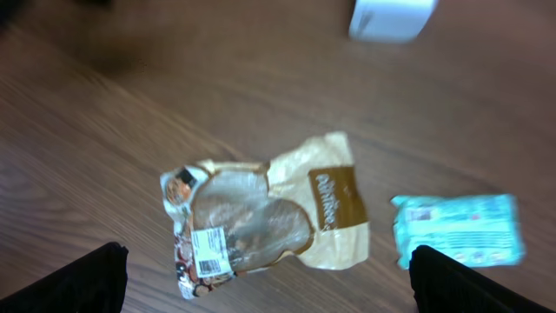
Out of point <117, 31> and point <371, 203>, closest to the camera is point <371, 203>.
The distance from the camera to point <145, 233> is 340 millimetres.
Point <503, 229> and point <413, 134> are 138 millimetres apart.
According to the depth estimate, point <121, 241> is 340 millimetres from the camera.
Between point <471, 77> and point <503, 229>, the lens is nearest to point <503, 229>.
